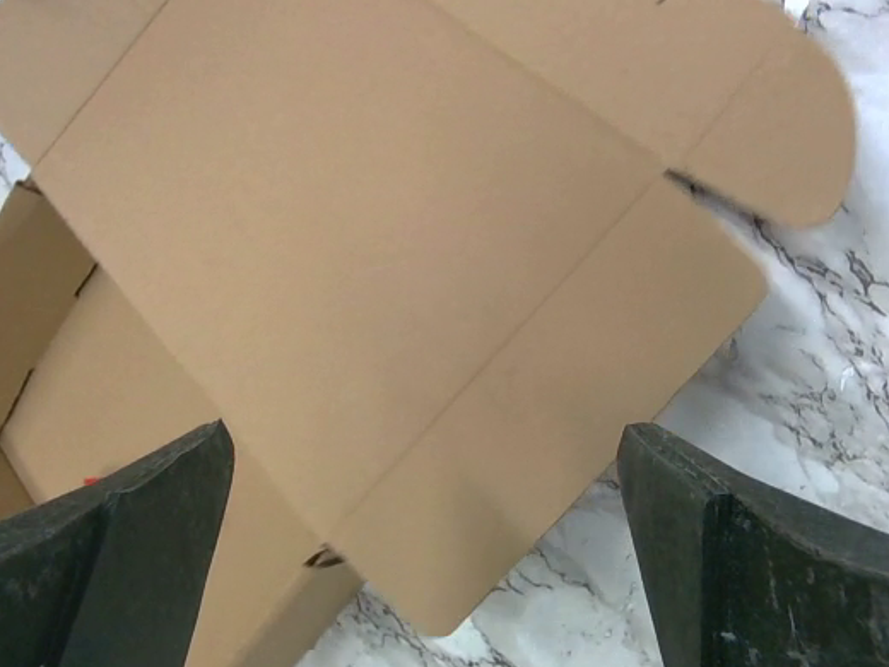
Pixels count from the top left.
<question>If a marble started at the box at (47, 387) and rolled straight toward the right edge of the photo, would it cross the photo's centre line?</question>
<answer>yes</answer>
<question>Would the centre of the photo get closer to the box at (47, 387) if the box at (47, 387) were nudged slightly rightward?</question>
<answer>yes</answer>
